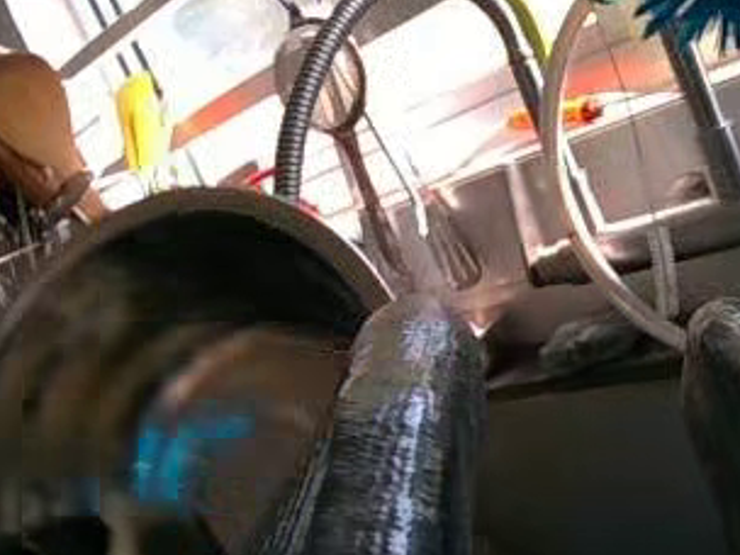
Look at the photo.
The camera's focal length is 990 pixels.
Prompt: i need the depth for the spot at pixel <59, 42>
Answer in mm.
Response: 981 mm from the camera.

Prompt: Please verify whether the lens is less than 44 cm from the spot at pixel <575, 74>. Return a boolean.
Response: False

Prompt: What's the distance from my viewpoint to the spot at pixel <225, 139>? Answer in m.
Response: The spot at pixel <225, 139> sits about 0.840 m away.

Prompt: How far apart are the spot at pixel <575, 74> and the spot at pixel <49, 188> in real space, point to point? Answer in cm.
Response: 42.8 cm

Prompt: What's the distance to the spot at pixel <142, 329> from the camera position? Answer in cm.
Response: It's about 28.0 cm away.

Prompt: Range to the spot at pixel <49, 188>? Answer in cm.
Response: Approximately 77.3 cm.

